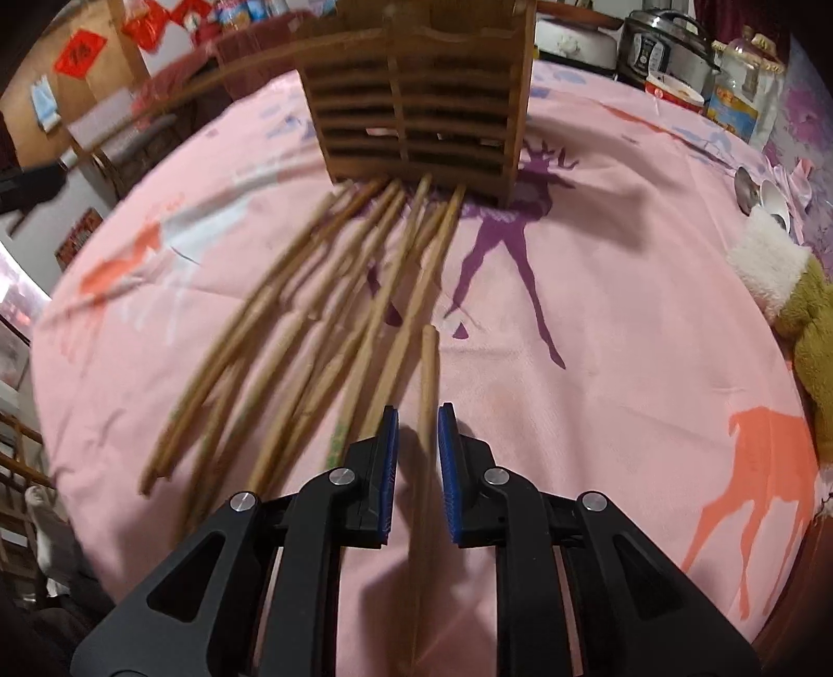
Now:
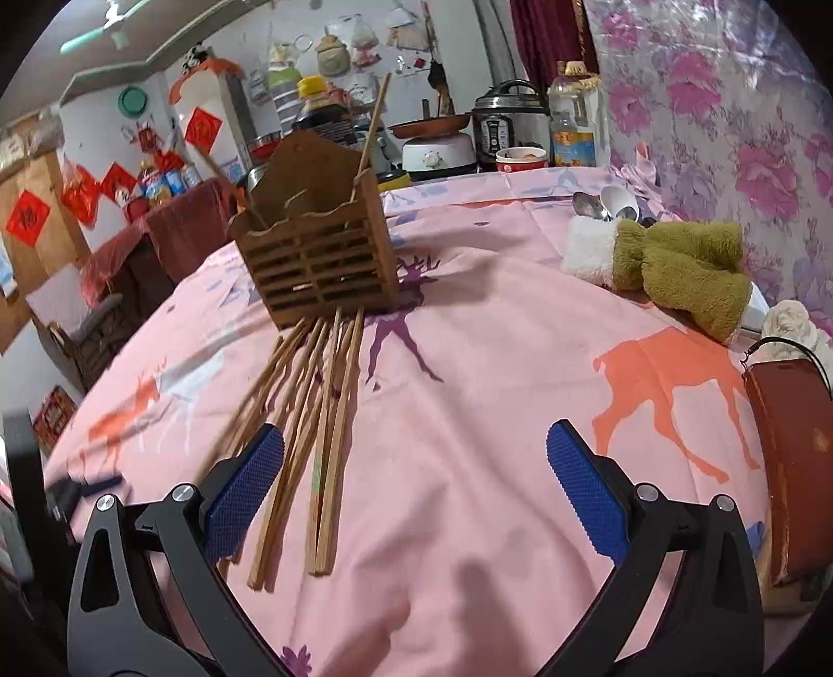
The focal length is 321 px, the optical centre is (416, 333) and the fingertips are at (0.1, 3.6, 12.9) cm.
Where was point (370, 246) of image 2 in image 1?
[510, 105]
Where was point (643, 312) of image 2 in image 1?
[788, 377]
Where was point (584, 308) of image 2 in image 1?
[736, 327]
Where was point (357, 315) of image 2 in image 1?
[455, 196]
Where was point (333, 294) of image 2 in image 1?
[425, 155]
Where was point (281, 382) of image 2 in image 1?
[315, 267]
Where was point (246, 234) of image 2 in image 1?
[311, 41]
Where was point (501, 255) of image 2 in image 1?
[658, 195]
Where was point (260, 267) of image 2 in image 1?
[324, 93]
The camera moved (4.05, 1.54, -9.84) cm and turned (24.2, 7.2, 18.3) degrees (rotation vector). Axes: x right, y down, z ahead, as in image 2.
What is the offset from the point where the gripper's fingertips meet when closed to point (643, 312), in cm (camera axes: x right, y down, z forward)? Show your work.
Same point in image 1: (788, 377)
Lens distortion: too large to triangulate
Estimated depth ≈ 21.3 cm
Right of the camera ≈ 18.4 cm
Down from the camera ≈ -1.7 cm
Offset = (right, down, depth) - fingertips = (18.4, -1.7, 21.3) - (0.1, 3.6, 12.9) = (18.3, -5.3, 8.4) cm
Would the fingertips close on that exact spot? no
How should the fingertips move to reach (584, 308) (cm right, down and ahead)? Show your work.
Same point in image 1: (736, 327)
Lens distortion: too large to triangulate
Estimated depth ≈ 24.5 cm
Right of the camera ≈ 14.2 cm
Down from the camera ≈ -2.2 cm
Offset = (right, down, depth) - fingertips = (14.2, -2.2, 24.5) - (0.1, 3.6, 12.9) = (14.1, -5.8, 11.6) cm
Would the fingertips close on that exact spot? no
